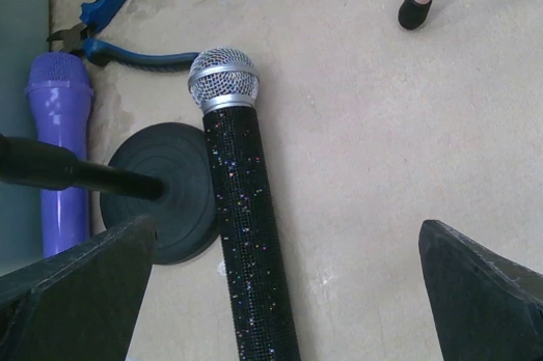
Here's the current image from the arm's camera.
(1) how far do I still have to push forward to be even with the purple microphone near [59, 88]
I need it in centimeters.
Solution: 18.7
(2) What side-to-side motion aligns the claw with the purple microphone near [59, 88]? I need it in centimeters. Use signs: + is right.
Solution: -18.7
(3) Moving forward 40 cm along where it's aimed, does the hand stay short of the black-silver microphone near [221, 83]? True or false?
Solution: false
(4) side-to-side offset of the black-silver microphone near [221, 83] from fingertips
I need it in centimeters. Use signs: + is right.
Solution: -5.3
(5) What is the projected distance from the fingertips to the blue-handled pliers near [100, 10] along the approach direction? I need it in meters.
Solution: 0.271
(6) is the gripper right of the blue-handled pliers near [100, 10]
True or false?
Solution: true
